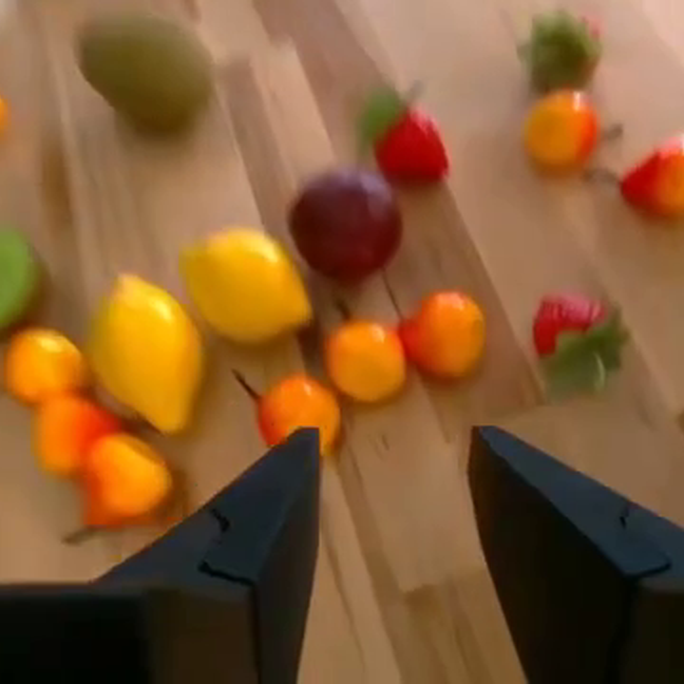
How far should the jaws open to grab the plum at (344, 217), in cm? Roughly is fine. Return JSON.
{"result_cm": 4}
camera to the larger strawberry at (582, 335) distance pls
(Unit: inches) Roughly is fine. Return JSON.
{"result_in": 9}
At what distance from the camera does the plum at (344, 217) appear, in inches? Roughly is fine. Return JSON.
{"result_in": 10}
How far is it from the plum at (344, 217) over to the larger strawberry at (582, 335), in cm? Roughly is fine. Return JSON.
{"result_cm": 10}
